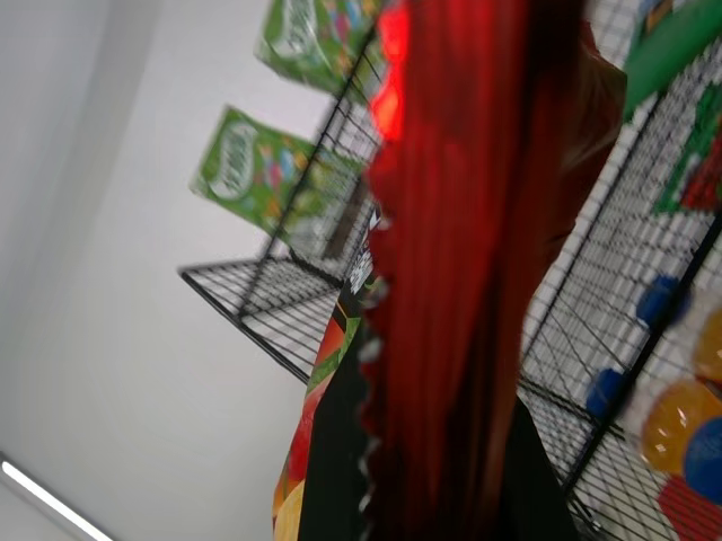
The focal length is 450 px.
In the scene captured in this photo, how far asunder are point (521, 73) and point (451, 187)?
0.014m

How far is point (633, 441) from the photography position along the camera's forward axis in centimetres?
28.2

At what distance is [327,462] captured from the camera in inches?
2.55

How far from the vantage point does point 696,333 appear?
0.266 metres

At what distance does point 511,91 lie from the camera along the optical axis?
0.162 feet

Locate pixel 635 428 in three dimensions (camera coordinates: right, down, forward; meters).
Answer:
(0.173, 0.099, 0.280)

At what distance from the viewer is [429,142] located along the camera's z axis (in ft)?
0.172

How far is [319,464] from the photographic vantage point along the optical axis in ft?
0.213

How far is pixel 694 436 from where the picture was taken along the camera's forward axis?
0.649 feet

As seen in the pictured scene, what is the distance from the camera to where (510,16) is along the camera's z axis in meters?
0.047

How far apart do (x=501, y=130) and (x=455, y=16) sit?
1.3cm

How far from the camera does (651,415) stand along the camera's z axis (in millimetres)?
276

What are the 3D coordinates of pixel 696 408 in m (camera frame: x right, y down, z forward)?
(0.197, 0.081, 0.262)

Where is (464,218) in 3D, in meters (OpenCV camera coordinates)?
(0.012, -0.006, 0.053)
